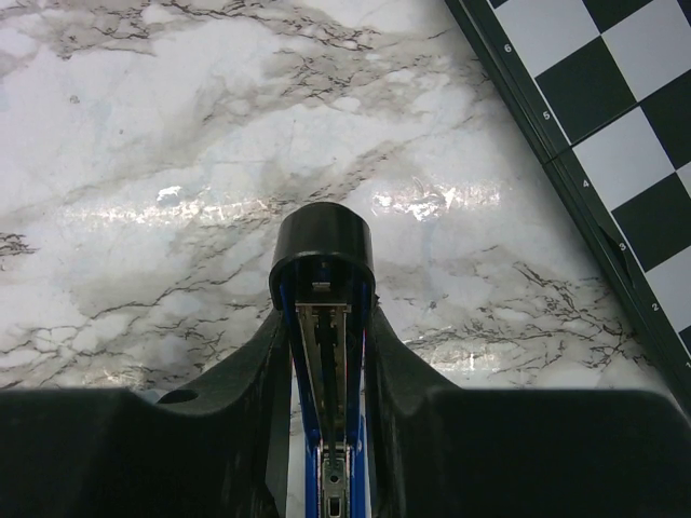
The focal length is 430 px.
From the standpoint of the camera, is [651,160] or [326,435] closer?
[326,435]

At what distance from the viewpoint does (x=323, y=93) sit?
214mm

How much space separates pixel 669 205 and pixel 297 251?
18.5 cm

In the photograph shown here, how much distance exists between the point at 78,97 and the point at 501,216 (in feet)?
0.741

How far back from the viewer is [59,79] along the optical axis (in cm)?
21.2

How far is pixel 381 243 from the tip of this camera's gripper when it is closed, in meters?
0.083

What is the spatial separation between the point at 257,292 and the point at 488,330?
12.6 cm

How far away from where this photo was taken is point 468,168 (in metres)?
0.218

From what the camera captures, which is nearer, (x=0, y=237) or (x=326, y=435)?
(x=326, y=435)

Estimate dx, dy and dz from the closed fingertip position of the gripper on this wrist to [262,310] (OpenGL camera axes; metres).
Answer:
(-0.040, -0.007, -0.078)

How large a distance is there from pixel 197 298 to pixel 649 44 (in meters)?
0.251

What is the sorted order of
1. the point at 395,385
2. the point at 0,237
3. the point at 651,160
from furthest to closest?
1. the point at 0,237
2. the point at 651,160
3. the point at 395,385

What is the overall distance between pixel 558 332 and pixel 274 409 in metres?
0.187

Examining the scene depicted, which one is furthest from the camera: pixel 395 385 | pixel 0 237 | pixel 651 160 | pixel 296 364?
pixel 0 237

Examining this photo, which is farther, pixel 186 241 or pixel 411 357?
pixel 186 241

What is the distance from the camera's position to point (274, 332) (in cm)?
11.8

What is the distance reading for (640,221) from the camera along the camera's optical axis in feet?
0.658

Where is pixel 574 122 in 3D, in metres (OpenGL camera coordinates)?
(0.105, 0.065, -0.196)

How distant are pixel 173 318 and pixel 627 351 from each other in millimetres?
248

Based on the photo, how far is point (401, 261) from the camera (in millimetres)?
224

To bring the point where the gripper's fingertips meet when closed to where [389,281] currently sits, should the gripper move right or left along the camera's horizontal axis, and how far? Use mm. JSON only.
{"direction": "right", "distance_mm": 28}

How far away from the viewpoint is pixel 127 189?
0.718 feet

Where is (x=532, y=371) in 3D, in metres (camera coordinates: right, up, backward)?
(0.101, -0.061, -0.231)

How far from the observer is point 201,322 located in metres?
0.227

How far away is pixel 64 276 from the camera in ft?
0.735

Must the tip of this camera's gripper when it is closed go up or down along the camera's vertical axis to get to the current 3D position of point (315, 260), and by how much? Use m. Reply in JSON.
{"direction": "up", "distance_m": 0.020}

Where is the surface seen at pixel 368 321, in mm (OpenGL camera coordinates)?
(6, -18, -128)
